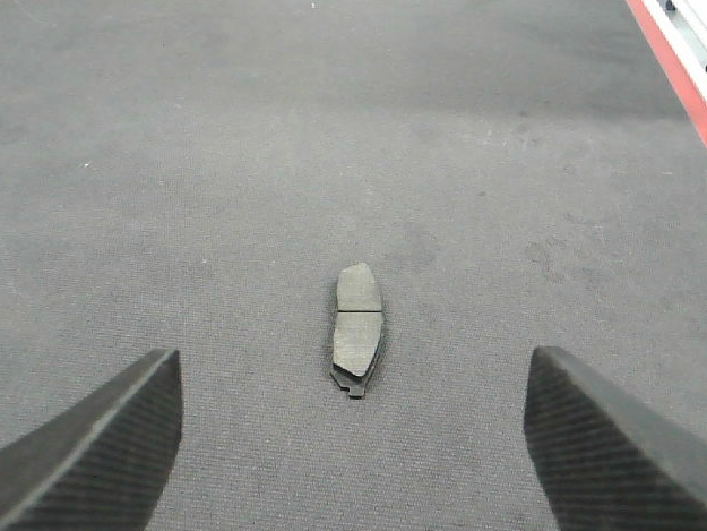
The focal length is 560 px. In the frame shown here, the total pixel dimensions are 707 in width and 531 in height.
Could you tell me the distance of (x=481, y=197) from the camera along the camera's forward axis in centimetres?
51.3

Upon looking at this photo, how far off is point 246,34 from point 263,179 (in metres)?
0.30

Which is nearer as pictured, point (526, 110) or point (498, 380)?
point (498, 380)

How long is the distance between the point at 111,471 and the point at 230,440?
10.91 inches

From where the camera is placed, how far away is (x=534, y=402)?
11.7cm

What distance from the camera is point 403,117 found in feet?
1.98

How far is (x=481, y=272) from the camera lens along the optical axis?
0.45 metres

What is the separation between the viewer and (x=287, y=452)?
1.146 ft

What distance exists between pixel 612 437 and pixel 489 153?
1.648 feet

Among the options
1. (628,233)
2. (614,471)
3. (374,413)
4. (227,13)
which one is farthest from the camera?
(227,13)

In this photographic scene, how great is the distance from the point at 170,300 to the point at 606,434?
0.38 m

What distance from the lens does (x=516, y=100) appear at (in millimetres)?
628

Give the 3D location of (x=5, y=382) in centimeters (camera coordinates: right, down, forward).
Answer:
(-23.2, 7.8, 37.9)

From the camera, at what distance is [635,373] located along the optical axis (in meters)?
0.39

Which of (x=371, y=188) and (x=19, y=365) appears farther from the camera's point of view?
(x=371, y=188)

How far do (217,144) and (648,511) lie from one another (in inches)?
21.23

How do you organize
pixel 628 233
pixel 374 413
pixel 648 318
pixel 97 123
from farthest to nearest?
pixel 97 123 > pixel 628 233 > pixel 648 318 > pixel 374 413

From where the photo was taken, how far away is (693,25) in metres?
0.73

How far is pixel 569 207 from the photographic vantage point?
50.5 cm

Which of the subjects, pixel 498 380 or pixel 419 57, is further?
pixel 419 57

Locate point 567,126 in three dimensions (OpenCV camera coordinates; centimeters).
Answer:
(22.8, -14.9, 59.5)

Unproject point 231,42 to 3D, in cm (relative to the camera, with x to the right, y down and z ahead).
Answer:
(-15.5, -28.4, 70.8)

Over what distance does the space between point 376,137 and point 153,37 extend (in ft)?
1.15
